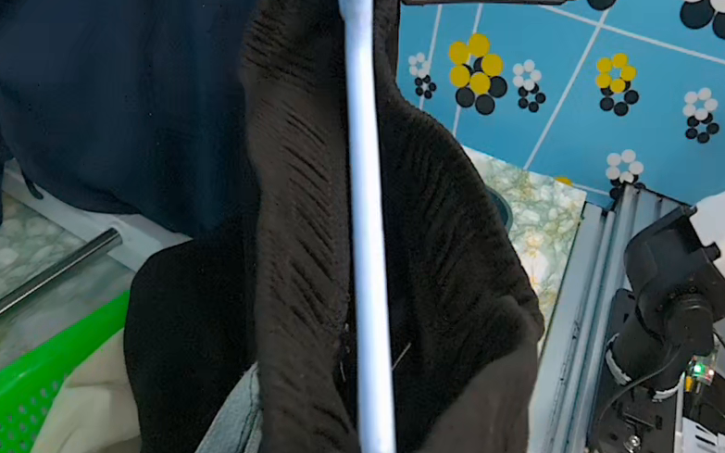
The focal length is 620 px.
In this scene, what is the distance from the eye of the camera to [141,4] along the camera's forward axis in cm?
42.9

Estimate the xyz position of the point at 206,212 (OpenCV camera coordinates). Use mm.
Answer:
(-131, -9, 535)

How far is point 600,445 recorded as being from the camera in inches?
19.79

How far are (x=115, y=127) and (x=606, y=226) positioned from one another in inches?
22.51

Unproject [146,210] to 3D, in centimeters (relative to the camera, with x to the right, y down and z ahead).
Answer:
(-18.7, -1.1, 55.1)

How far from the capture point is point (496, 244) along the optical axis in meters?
0.123

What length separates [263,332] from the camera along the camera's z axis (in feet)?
0.311

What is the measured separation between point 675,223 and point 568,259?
0.732 feet

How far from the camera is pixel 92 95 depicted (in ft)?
1.547

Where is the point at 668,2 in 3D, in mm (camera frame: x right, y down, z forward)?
(343, -231, 711)

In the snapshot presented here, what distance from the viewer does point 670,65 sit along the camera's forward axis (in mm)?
740

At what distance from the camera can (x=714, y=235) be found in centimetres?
45.3

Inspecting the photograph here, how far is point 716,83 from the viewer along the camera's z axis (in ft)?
2.397

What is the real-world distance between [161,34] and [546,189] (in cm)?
51.9

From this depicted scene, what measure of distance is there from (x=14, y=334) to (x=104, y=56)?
23.1 centimetres

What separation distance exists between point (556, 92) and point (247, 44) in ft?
2.433

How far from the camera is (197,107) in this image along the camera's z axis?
473 mm

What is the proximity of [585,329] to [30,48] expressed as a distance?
535 mm
